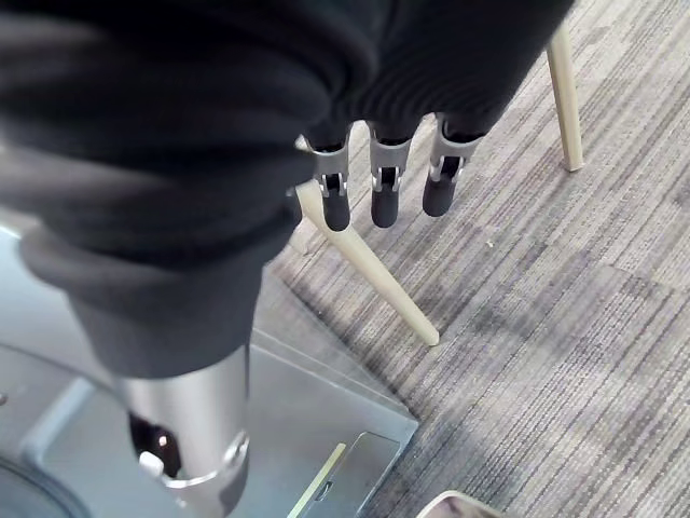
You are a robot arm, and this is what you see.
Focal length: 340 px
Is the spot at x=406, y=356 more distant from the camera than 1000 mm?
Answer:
No.
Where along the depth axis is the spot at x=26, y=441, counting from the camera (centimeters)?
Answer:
19.7 cm.
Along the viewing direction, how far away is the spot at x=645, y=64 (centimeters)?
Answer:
56.4 cm.
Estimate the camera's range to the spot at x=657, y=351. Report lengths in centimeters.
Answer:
38.6 cm.
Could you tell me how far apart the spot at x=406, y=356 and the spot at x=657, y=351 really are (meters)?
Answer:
0.295 m.
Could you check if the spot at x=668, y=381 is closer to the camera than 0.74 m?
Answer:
Yes.
